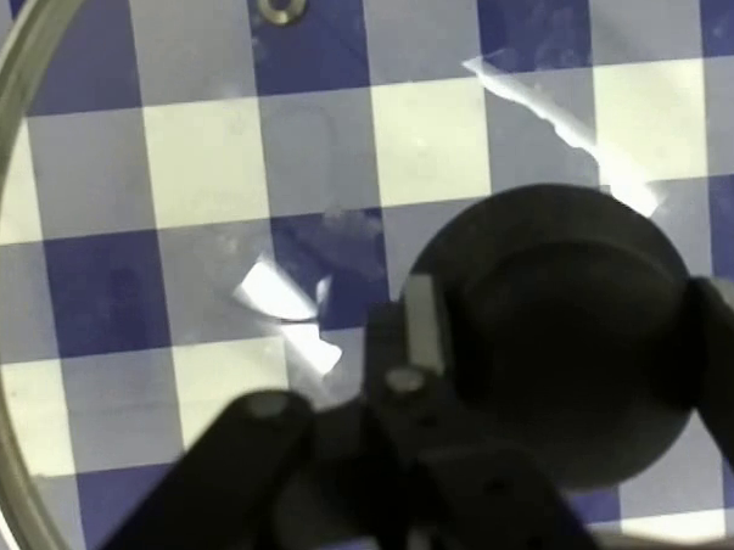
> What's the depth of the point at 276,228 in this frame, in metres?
0.325
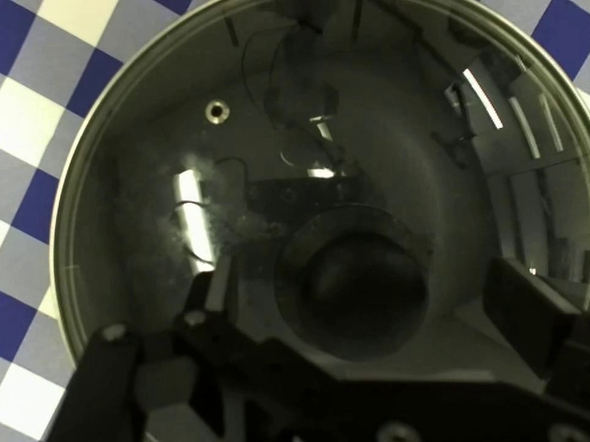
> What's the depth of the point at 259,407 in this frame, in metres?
0.092
